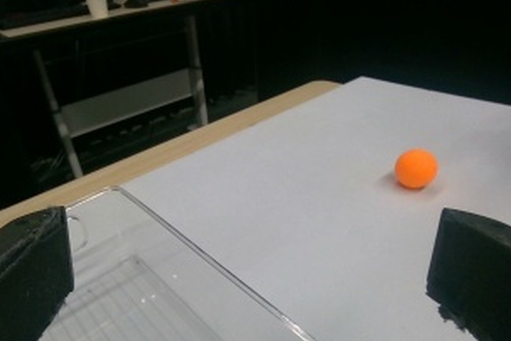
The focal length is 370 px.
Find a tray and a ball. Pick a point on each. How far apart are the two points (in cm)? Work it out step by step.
Tray: at (139, 314), depth ≈ 28.8 cm
Ball: at (417, 169), depth ≈ 36.8 cm
Difference in the image plane ≈ 28.9 cm
Depth difference = 36.8 - 28.8 = 8.0 cm
Distance = √(difference in the image plane² + depth difference²) = √(28.9² + 8.0²) = 30.0 cm
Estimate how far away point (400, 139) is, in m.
0.484
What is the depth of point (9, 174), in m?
1.357
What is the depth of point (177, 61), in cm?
206.2
